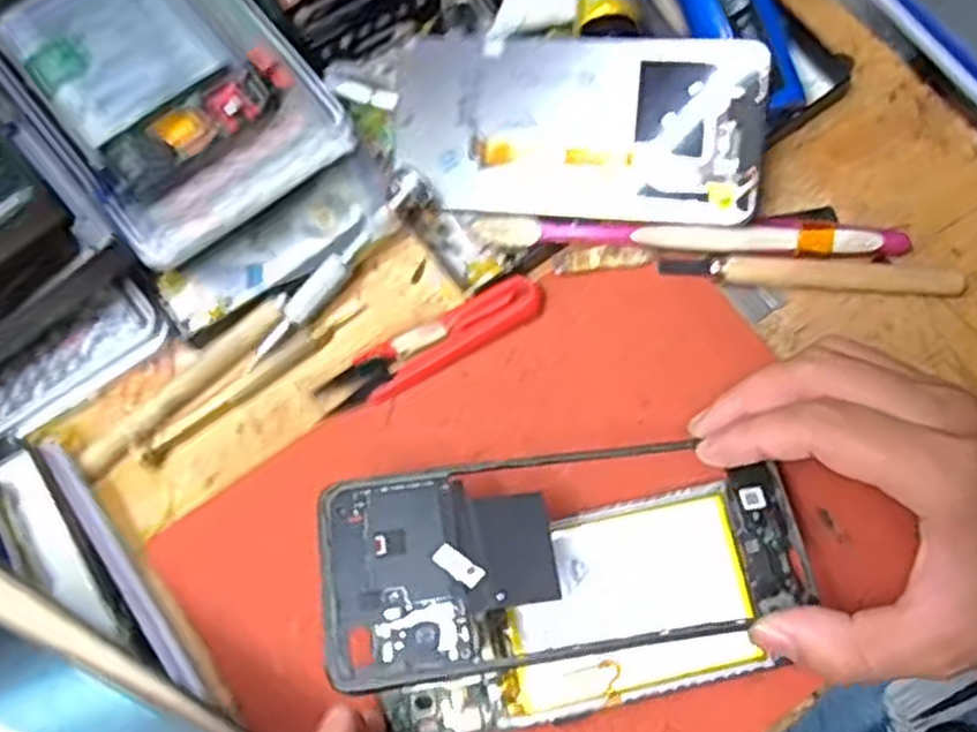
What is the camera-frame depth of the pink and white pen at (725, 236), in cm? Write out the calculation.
Edges: (540, 229), (911, 243)
True size across the line of sight ≈ 16.0 cm
Size in pixels = √((911 − 540)² + (243 − 229)²) = 371 px
Focal length ≈ 890 px
Distance = focal length × true size / size in pixels = 890 × 16.0 / 371 = 38.4 cm
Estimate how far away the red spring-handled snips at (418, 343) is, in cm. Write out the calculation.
Edges: (319, 405), (542, 288)
True size across the line of sight ≈ 10.6 cm
Size in pixels = √((542 − 319)² + (405 − 288)²) = 252 px
Distance = focal length × true size / size in pixels = 890 × 10.6 / 252 = 37.4 cm
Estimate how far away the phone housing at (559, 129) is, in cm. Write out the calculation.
Edges: (391, 124), (766, 134)
True size across the line of sight ≈ 16.0 cm
Size in pixels = √((766 − 391)² + (134 − 124)²) = 375 px
Distance = focal length × true size / size in pixels = 890 × 16.0 / 375 = 38.0 cm
